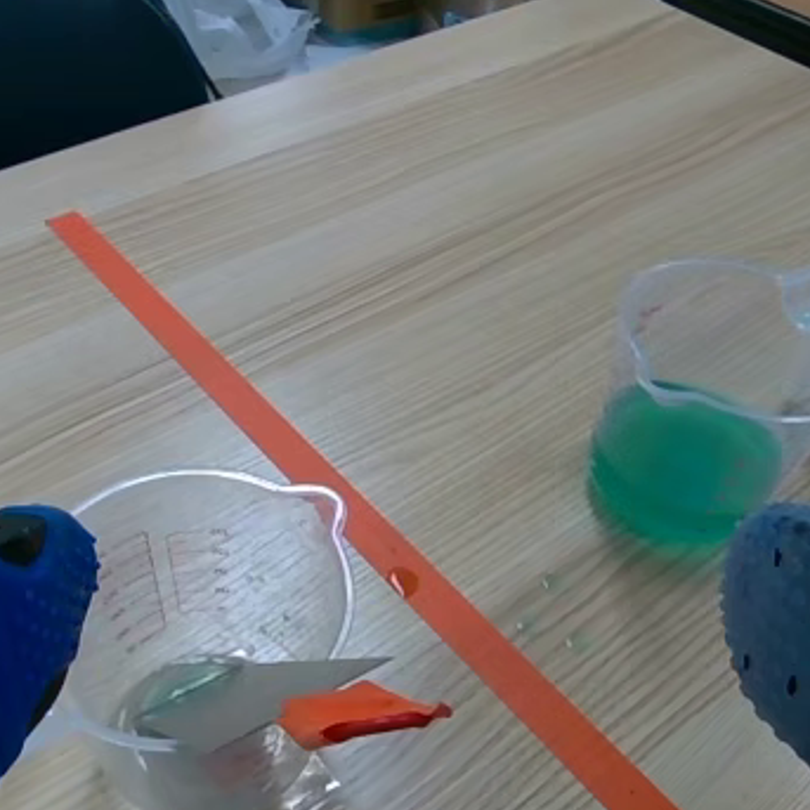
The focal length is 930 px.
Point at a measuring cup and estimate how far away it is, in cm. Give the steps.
Pixel: (740, 360)
Endpoints: (722, 538), (746, 265)
Apparent span = sqrt((746 - 722)**2 + (538 - 265)**2) = 274 px
Physical span ~ 11.0 cm
Distance from the camera = focal length * physical span / apparent span = 930 * 11.0 / 274 = 37.3 cm
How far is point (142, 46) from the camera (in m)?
0.595
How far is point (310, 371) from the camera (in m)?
0.446
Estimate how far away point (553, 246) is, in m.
0.522
